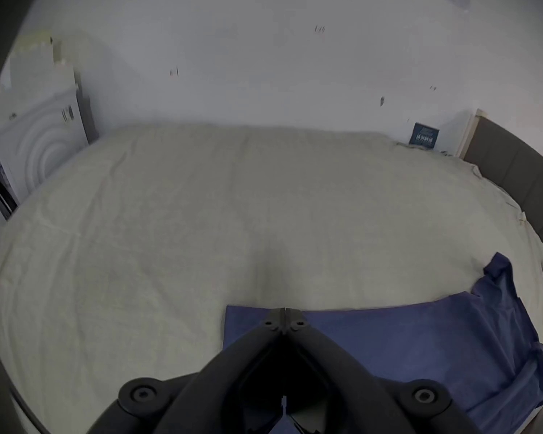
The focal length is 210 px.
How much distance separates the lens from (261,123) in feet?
2.951

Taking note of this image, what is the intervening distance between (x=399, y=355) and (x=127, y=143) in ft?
3.328

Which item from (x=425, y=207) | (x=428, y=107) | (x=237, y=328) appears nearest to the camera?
(x=237, y=328)

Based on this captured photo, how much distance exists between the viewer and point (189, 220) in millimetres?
359

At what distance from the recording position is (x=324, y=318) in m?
0.237

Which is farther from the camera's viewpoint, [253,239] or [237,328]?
[253,239]

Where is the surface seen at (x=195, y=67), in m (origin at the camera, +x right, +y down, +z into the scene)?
(-0.350, -0.668, 0.724)

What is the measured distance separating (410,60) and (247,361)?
1.137m

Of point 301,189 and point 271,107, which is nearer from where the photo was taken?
point 301,189

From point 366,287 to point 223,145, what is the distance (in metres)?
0.577

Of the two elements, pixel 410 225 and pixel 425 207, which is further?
pixel 425 207

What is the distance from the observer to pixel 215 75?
2.470 feet

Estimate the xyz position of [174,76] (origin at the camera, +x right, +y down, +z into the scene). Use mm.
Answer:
(-461, -650, 748)

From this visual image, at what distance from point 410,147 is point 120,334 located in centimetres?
112.9

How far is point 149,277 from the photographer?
26.8 cm

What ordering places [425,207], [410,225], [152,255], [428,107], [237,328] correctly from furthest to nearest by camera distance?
1. [428,107]
2. [425,207]
3. [410,225]
4. [152,255]
5. [237,328]

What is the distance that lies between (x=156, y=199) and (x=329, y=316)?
0.397 meters

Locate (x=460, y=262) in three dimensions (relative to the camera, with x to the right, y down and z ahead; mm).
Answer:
(390, 94, 297)

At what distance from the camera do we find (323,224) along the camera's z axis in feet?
1.198

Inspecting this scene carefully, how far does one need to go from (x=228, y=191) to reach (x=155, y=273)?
8.85 inches

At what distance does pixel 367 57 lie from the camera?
64.6 centimetres

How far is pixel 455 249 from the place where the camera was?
1.055 ft

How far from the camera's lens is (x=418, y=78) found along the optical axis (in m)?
0.653
